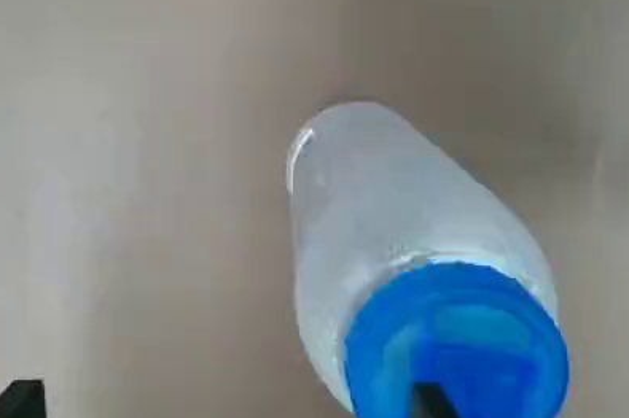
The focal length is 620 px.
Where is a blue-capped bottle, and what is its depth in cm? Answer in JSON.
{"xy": [425, 285], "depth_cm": 15.2}
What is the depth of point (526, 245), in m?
0.188
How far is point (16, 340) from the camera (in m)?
0.443
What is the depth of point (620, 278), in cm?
41.9
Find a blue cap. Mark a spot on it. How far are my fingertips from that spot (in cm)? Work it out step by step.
Where the fingertips would meet: pixel (231, 391), depth ~ 15.6 cm
Blue cap: pixel (457, 326), depth ~ 14.8 cm
Forward = object depth - fingertip depth = 14.8 - 15.6 = -0.8 cm
Right of the fingertips ~ 5.5 cm
Down from the fingertips ~ -1.8 cm
Straight-line distance = sqrt(forward**2 + right**2 + down**2) = sqrt((-0.8)**2 + 5.5**2 + (-1.8)**2) = 5.8 cm
